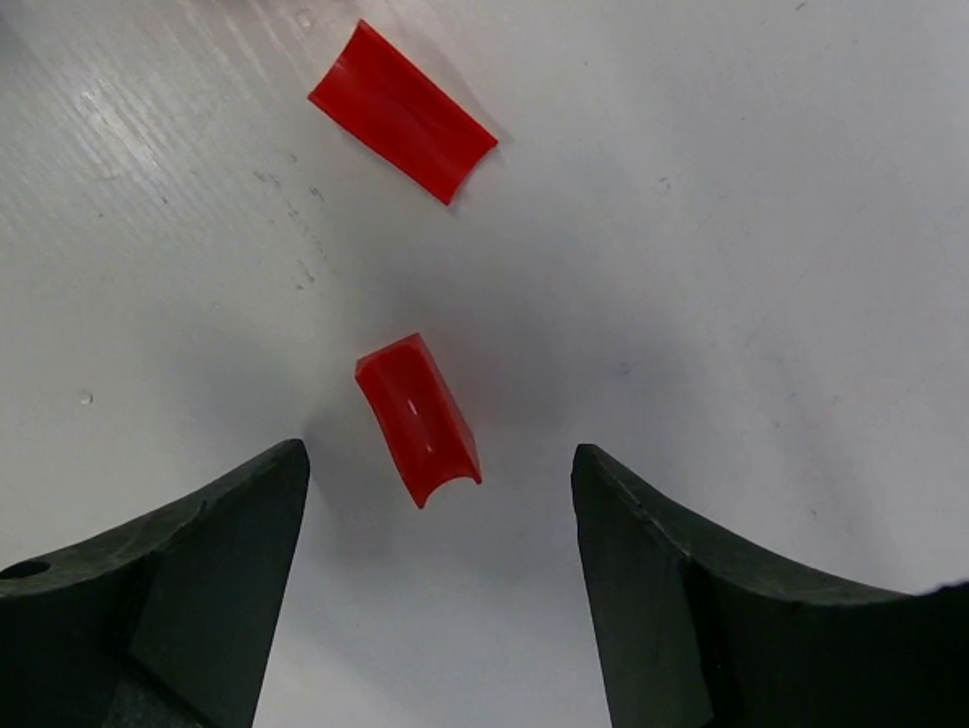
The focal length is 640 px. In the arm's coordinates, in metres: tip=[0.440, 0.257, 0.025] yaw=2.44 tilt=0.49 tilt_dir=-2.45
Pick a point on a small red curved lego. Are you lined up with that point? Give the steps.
Small red curved lego: pixel (426, 435)
Going straight down, the gripper lands at: (437, 454)
Error right in the image ≈ -0.002 m
Error up in the image ≈ 0.006 m
Image right, in the arm's axes = (cos(yaw), sin(yaw)) = (cos(2.44), sin(2.44)) = (-0.764, 0.645)
Image up, in the arm's axes = (-sin(yaw), cos(yaw)) = (-0.645, -0.764)
Move = error right · image right + error up · image up = -0.002 · (-0.764, 0.645) + 0.006 · (-0.645, -0.764) = (-0.002, -0.006) m
New position = tip + move = (0.440, 0.257) + (-0.002, -0.006) = (0.438, 0.251) m
Distance to move = √((-0.002)² + (-0.006)²) = 0.006 m
Lined up (within 0.02 m)? 0.006 < 0.02, so yes
